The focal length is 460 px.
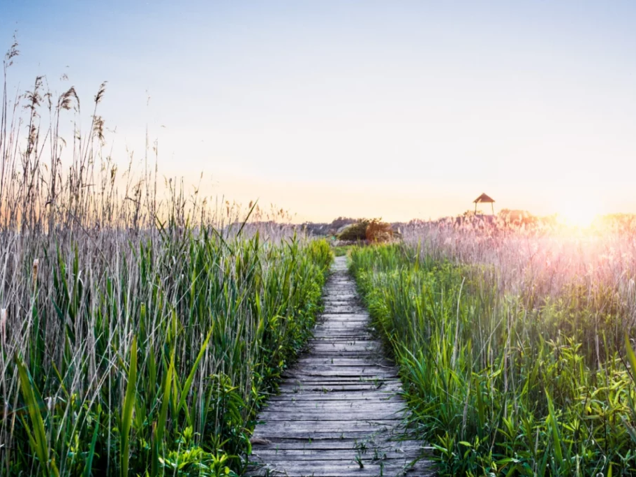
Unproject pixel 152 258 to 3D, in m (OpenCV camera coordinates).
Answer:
(-1.31, 0.16, 3.65)

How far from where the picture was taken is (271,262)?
16.8 ft

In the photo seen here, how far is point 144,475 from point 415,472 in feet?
4.80

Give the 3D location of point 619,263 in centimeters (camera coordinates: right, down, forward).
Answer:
(313, 26, 465)

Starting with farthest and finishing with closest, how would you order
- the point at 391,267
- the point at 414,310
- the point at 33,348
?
the point at 391,267, the point at 414,310, the point at 33,348

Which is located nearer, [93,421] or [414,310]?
[93,421]

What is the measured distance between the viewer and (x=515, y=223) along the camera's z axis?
381 inches

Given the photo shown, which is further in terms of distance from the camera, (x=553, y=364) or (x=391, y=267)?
(x=391, y=267)

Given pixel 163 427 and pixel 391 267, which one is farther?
pixel 391 267

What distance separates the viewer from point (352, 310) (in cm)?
742

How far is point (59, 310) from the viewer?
2498mm

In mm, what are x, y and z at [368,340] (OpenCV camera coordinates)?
(615, 1244, 5539)

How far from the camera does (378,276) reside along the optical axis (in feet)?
24.4

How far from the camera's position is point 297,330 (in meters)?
5.11

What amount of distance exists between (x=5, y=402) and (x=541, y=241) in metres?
6.90

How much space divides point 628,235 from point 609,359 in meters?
3.51

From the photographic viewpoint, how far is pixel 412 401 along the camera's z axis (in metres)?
3.35

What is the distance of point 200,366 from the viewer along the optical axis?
8.85ft

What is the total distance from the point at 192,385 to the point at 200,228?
1.56 m

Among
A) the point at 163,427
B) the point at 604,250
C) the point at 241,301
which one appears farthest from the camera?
the point at 604,250

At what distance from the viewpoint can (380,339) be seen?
5503mm

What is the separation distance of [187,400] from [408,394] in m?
1.63

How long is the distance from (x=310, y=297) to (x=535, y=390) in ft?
13.0
